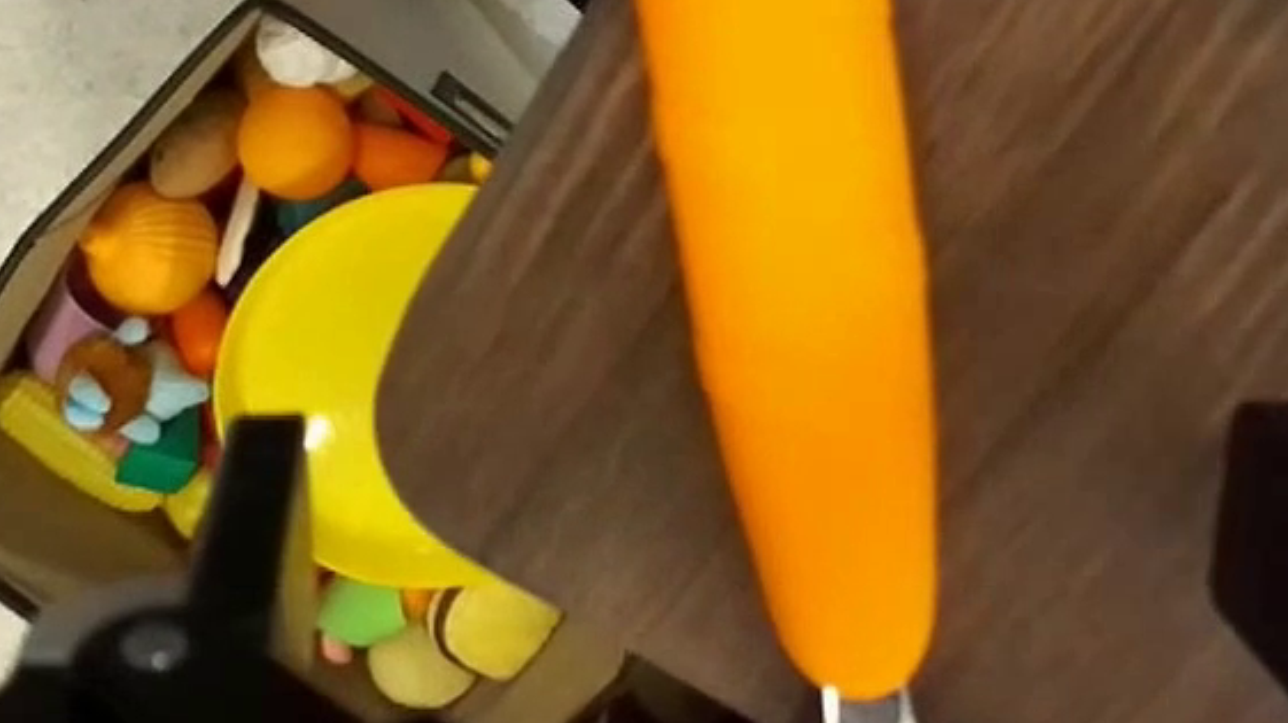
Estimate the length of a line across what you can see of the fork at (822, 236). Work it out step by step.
Physical size: about 2.2 cm
Endpoints: (677, 257), (918, 223)
Apparent size = sqrt((918 - 677)^2 + (257 - 223)^2) = 243 px
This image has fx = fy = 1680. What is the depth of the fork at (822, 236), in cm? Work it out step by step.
Distance = focal length * physical size / apparent size = 1680 * 2.2 / 243 = 15.2 cm
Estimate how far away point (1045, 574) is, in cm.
17.2
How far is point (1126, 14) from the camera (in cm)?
15.4
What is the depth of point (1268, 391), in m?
0.163
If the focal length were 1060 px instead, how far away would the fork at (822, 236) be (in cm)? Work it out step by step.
Distance = focal length * physical size / apparent size = 1060 * 2.2 / 243 = 9.6 cm
